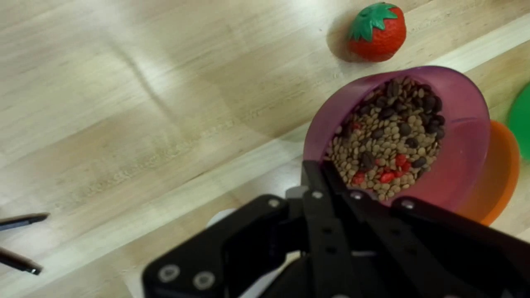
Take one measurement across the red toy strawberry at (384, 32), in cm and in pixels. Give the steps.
Actual size ≈ 4.4 cm
Opposite edges: (348, 32), (406, 32)
Size in the image = 406 - 348 = 58 px
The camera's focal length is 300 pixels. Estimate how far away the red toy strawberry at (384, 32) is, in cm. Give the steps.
Depth = focal length * actual size / size in the image = 300 * 4.4 / 58 = 22.8 cm
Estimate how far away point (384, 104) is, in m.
0.208
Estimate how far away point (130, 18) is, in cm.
22.9
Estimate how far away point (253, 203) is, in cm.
11.8
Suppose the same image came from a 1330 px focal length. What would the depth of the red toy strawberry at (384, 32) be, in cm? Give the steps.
Depth = focal length * actual size / size in the image = 1330 * 4.4 / 58 = 100.9 cm
